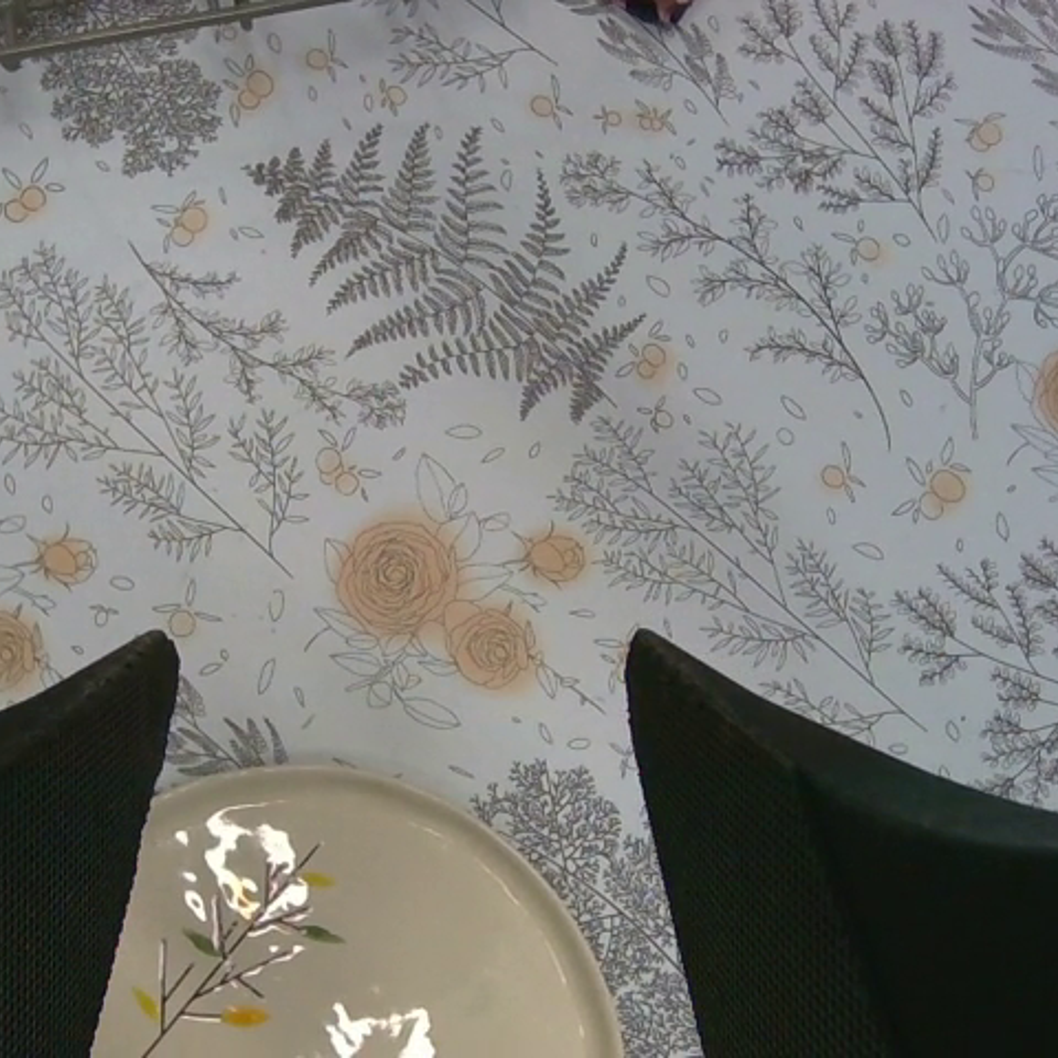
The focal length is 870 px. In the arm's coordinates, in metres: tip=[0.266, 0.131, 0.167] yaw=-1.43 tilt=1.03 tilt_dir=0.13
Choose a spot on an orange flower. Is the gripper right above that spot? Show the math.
Orange flower: at (397, 583)
Spot straight below the gripper: (396, 664)
Error right in the image: about 0.000 m
Error up in the image: about 0.029 m
Image right, in the arm's axes = (cos(yaw), sin(yaw)) = (cos(-1.43), sin(-1.43)) = (0.140, -0.990)
Image up, in the arm's axes = (-sin(yaw), cos(yaw)) = (0.990, 0.140)
Move = error right * image right + error up * image up = 0.000 * (0.140, -0.990) + 0.029 * (0.990, 0.140) = (0.029, 0.004) m
Goal = tip + move = (0.266, 0.131) + (0.029, 0.004) = (0.295, 0.135) m
Distance to move = sqrt(0.029^2 + 0.004^2) = 0.029 m
Lined up (within 0.02 m)? 0.029 >= 0.02, so no
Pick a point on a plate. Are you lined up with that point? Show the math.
Plate: at (325, 913)
Spot straight below the gripper: (396, 664)
Error right in the image: about -0.023 m
Error up in the image: about -0.082 m
Image right, in the arm's axes = (cos(yaw), sin(yaw)) = (cos(-1.43), sin(-1.43)) = (0.140, -0.990)
Image up, in the arm's axes = (-sin(yaw), cos(yaw)) = (0.990, 0.140)
Move = error right * image right + error up * image up = -0.023 * (0.140, -0.990) + (-0.082) * (0.990, 0.140) = (-0.084, 0.011) m
Goal = tip + move = (0.266, 0.131) + (-0.084, 0.011) = (0.182, 0.142) m
Distance to move = sqrt((-0.084)^2 + 0.011^2) = 0.085 m
Lined up (within 0.02 m)? 0.085 >= 0.02, so no
